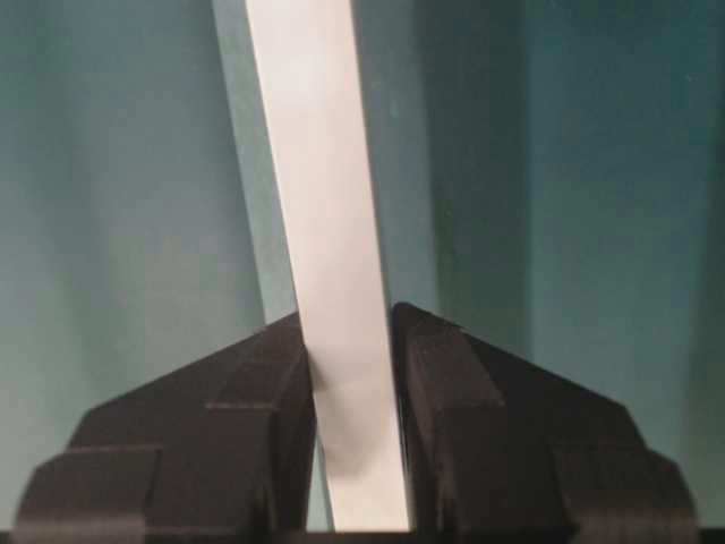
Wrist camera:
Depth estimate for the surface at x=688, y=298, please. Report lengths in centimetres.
Its depth is about 25.7 centimetres.
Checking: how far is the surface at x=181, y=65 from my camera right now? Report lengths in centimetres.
It's about 22.7 centimetres away.
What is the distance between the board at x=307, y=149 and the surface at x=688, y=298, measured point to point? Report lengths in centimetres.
~18.9 centimetres
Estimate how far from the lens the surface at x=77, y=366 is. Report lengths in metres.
It's 0.274 metres away.
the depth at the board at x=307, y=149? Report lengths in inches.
Somewhere near 4.6 inches.
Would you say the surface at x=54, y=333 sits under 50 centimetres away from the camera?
Yep.
